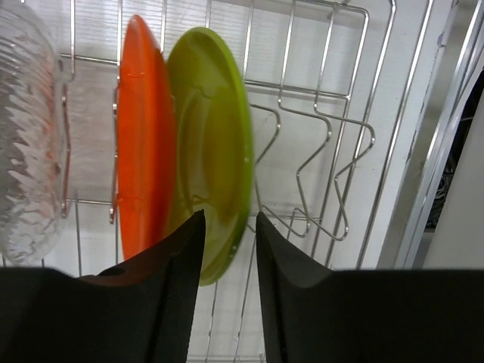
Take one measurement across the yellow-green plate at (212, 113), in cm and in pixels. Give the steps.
Actual span ≈ 13.0 cm
Edges: (210, 29), (211, 283)
Span in the image = √((211 − 210)² + (283 − 29)²) = 254 px
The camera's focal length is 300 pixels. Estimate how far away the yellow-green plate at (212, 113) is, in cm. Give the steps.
Distance from the camera = focal length × actual span / span in the image = 300 × 13.0 / 254 = 15.4 cm
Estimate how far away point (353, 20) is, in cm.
24.3
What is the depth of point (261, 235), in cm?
11.5
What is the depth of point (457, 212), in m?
0.35
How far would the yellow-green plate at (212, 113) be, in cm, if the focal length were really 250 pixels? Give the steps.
Distance from the camera = focal length × actual span / span in the image = 250 × 13.0 / 254 = 12.8 cm
